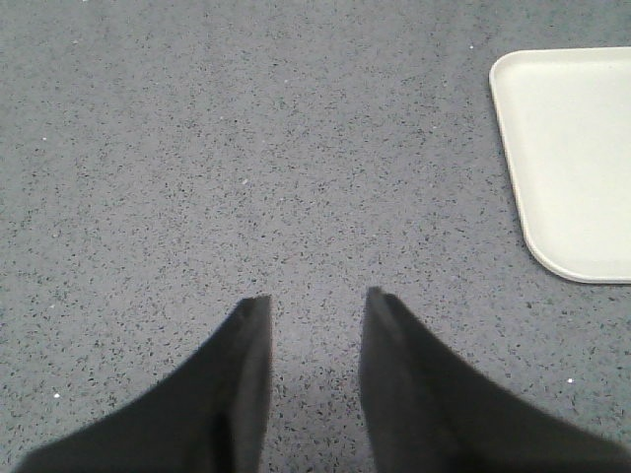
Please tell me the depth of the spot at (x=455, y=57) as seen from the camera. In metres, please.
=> 0.437 metres
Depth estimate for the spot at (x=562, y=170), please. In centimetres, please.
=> 35.4 centimetres
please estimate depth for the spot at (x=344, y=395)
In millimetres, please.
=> 278 millimetres
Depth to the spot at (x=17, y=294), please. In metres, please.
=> 0.333 metres
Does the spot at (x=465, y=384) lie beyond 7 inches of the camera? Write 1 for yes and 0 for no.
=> 0
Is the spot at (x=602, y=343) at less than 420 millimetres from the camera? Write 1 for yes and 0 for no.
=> 1
